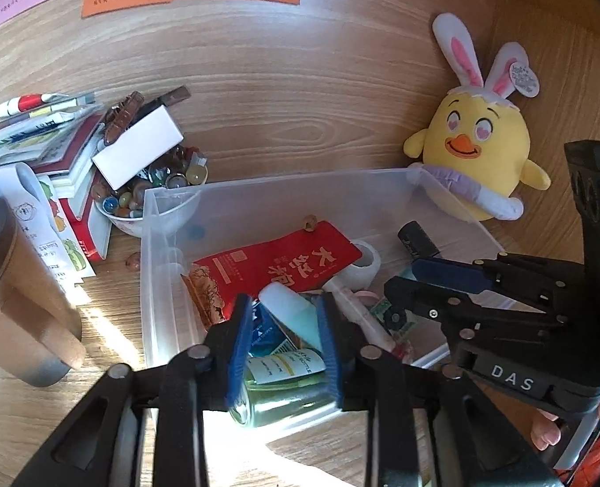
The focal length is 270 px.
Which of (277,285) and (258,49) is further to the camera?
(258,49)

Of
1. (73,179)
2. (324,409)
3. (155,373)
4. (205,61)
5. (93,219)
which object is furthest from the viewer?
(205,61)

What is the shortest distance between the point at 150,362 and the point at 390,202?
0.821ft

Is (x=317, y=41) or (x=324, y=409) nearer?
(x=324, y=409)

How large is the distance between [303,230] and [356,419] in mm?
157

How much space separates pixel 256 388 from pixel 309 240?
0.447 feet

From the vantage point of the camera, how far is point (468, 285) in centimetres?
15.2

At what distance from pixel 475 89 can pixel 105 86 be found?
16.57 inches

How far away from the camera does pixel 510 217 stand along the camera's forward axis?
0.247m

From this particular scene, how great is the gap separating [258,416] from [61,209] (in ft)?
0.624

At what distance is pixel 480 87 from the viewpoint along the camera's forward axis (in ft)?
0.835

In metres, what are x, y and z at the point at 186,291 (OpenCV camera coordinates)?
(-0.080, 0.035, 0.178)

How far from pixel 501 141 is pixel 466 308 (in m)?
0.243

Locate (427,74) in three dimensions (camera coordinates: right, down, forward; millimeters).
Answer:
(180, -231, 290)

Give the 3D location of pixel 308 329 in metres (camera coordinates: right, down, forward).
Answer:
(0.005, 0.052, 0.158)

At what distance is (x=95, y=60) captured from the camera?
0.498ft

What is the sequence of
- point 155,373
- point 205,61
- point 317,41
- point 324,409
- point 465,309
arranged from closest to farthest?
point 155,373 < point 324,409 < point 465,309 < point 205,61 < point 317,41

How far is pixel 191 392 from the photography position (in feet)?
0.199

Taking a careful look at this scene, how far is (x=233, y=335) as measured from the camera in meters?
0.090

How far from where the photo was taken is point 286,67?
0.237 meters

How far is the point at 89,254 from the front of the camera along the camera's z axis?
180 millimetres

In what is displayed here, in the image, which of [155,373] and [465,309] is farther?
[465,309]

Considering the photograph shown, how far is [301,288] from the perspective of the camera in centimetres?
19.2
